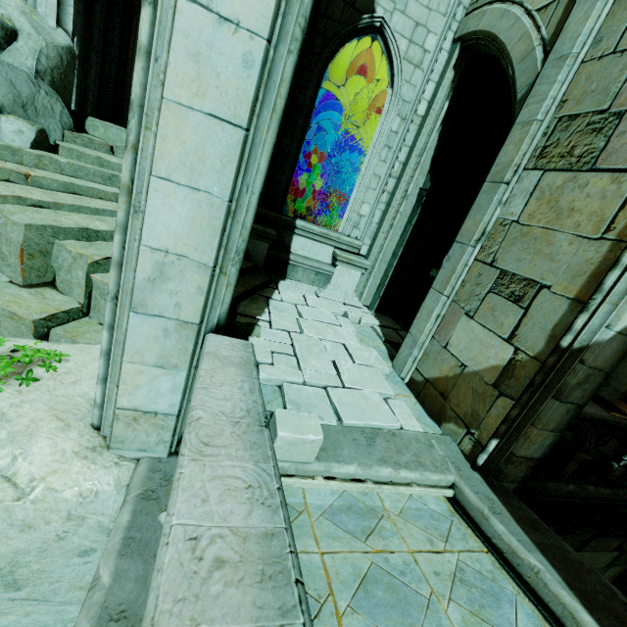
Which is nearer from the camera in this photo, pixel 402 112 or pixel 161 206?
pixel 161 206

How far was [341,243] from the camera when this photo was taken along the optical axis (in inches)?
324

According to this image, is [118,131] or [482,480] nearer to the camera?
[482,480]

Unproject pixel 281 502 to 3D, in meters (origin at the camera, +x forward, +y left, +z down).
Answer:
(1.06, 0.11, 0.64)

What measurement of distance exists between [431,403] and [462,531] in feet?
6.19

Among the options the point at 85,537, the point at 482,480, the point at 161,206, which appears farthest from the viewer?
the point at 482,480

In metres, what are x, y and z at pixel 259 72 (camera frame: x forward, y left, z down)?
(1.70, 0.29, -1.31)

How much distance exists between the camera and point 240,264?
7.55 feet

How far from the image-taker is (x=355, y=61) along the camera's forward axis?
14.1 m

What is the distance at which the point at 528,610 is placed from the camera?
267 cm

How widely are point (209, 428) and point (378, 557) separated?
2398mm

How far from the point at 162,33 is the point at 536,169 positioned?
4583 mm

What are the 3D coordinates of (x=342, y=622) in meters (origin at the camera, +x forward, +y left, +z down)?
(2.15, -0.20, 2.12)

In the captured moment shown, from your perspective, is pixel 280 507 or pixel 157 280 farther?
pixel 157 280

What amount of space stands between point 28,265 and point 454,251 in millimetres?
6182

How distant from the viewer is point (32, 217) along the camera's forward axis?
4133 millimetres

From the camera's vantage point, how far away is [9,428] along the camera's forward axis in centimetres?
235

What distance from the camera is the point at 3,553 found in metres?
2.12

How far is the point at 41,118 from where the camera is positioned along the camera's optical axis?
5582mm

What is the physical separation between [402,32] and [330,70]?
8.27 meters

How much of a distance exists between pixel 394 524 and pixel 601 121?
196 inches

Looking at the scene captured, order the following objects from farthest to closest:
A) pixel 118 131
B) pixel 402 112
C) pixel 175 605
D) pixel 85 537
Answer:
1. pixel 402 112
2. pixel 118 131
3. pixel 85 537
4. pixel 175 605

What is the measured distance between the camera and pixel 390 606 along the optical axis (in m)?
2.36
